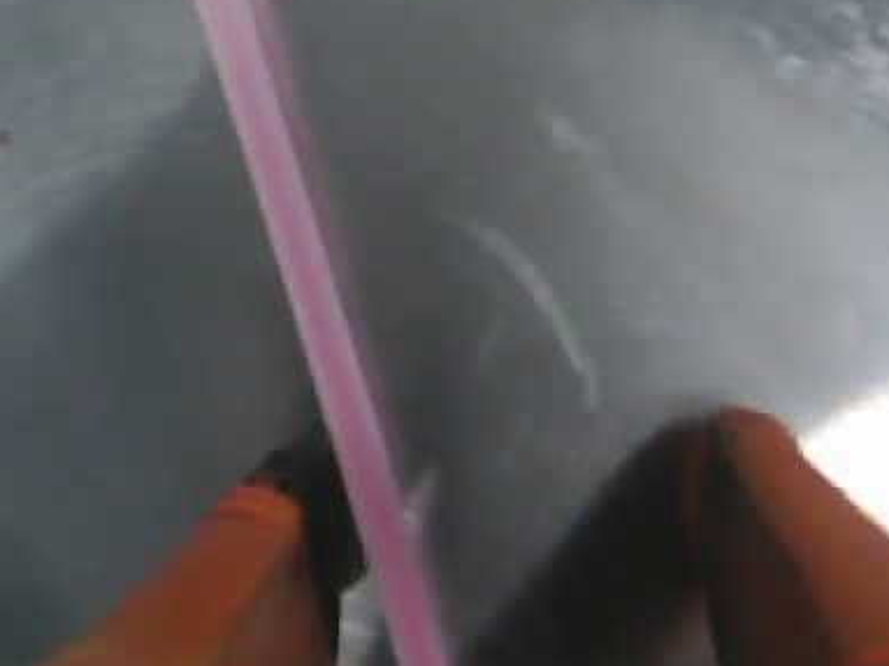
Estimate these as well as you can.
Operator: Tell me the sideways distance I'd have to cover to line up with the plate @ [815, 54].
[A] right 3.5 cm [B] left 3.5 cm
Robot: A
Operator: Along the gripper's pointing direction, would the plate @ [815, 54] lie beyond a 5 cm advance?
[A] No [B] Yes
Robot: A
